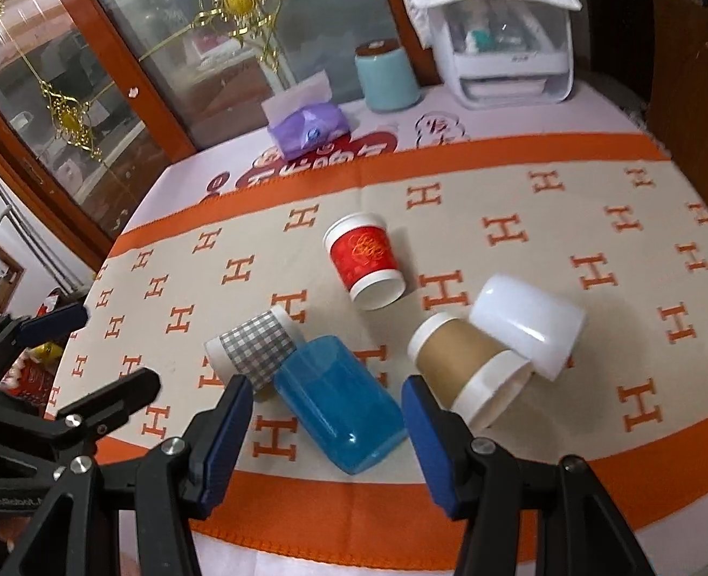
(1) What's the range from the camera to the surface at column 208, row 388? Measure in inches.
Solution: 13.2
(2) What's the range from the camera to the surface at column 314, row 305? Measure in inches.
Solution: 14.2
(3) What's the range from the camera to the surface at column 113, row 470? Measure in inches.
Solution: 2.5
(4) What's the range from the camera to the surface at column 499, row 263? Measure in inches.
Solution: 12.8
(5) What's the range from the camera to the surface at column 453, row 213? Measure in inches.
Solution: 15.0
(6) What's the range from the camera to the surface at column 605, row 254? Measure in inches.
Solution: 11.3
